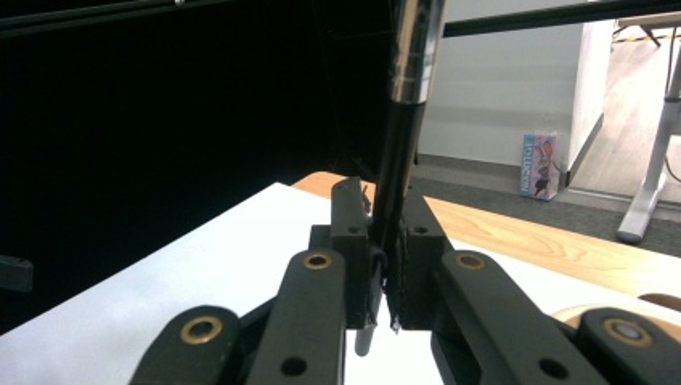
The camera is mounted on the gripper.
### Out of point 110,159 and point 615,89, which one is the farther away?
point 615,89

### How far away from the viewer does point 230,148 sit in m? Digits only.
1.26

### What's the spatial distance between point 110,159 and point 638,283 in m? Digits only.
1.15

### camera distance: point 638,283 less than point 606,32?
Yes

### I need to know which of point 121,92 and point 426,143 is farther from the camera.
point 426,143

